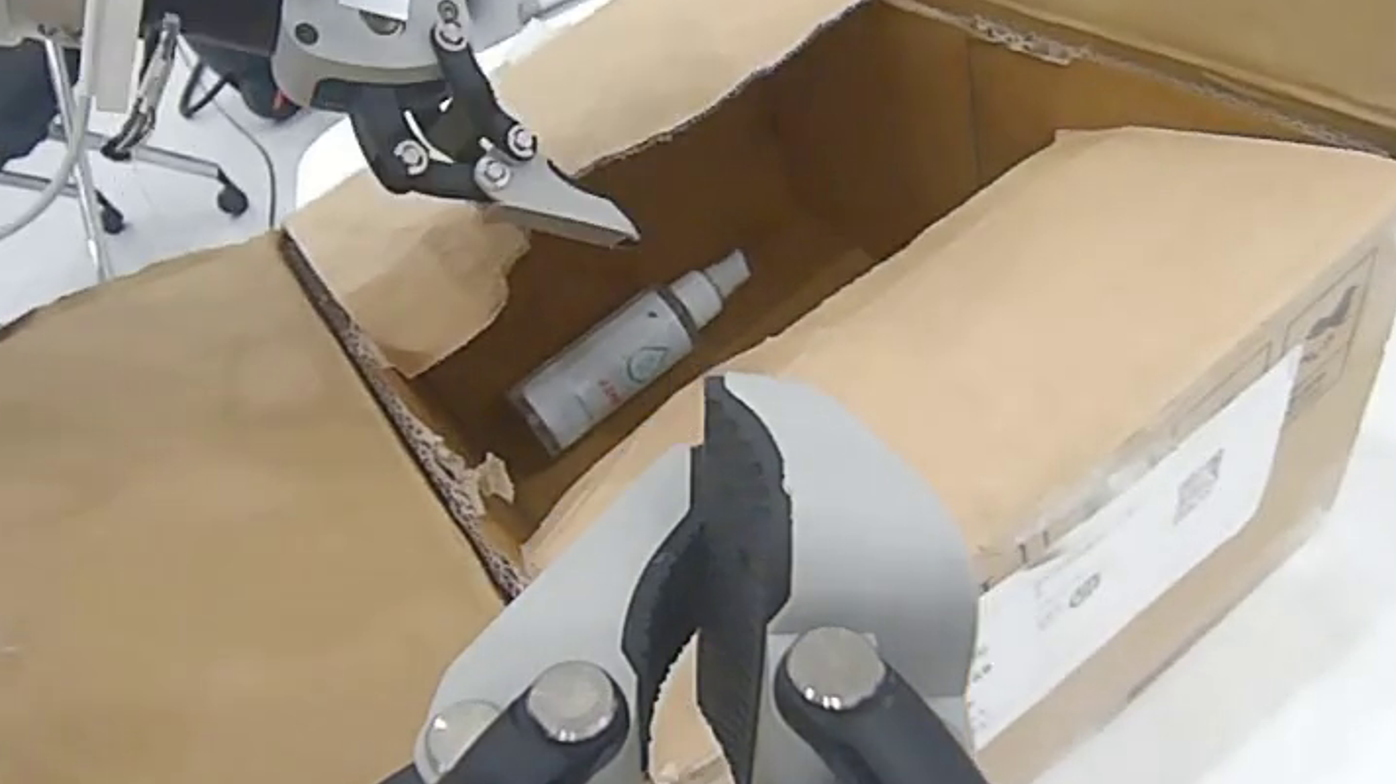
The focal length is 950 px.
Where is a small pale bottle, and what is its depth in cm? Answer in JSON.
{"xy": [620, 361], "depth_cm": 39.9}
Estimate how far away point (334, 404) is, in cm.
26.4
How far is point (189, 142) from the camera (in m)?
2.297
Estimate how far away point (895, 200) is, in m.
0.396
